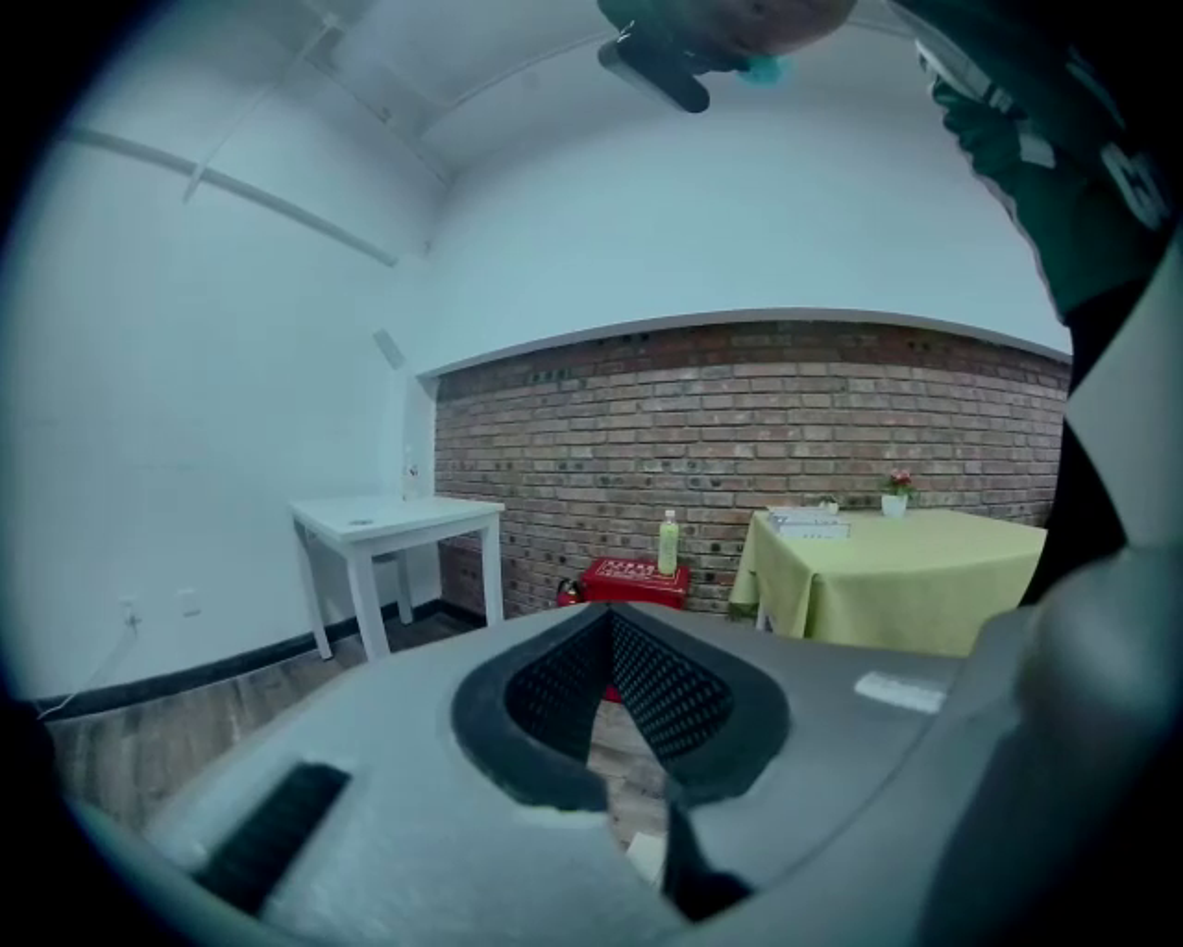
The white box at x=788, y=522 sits 22 inches from the camera.
